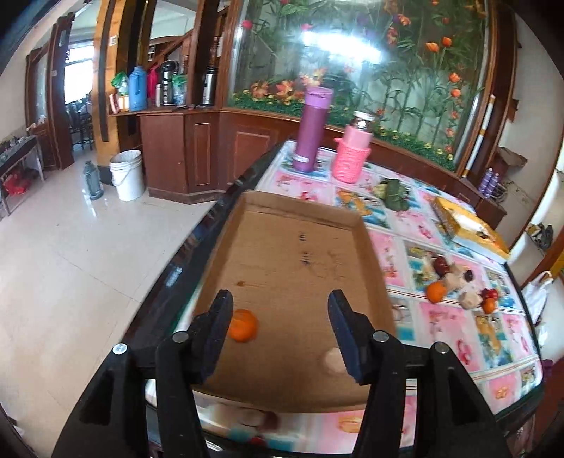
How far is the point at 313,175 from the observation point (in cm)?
53.3

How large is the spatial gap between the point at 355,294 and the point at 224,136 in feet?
4.675

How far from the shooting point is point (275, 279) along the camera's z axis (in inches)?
10.66

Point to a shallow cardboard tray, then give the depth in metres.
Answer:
(296, 229), 0.352 metres

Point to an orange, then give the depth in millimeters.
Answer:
(242, 325), 194 millimeters

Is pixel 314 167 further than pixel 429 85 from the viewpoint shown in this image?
No

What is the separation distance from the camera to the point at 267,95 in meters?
1.190

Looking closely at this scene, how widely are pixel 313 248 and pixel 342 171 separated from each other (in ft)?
0.959

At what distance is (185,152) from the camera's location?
4.321 ft

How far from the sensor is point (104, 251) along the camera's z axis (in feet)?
3.582

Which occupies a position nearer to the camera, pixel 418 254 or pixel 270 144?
pixel 418 254

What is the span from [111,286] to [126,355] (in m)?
1.282

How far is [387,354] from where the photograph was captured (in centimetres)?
6.2

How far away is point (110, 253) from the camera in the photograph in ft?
3.594

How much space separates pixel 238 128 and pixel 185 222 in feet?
2.460

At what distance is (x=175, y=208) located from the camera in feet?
5.014

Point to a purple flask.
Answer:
(312,129)

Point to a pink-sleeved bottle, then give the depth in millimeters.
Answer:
[353, 152], 480 millimeters

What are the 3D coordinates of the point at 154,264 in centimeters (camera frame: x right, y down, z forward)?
(-74.6, 16.2, 111.7)

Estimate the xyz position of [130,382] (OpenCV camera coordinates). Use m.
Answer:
(-0.057, 0.055, 0.053)

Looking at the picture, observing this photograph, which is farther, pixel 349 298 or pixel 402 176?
pixel 402 176

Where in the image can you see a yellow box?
(469, 226)
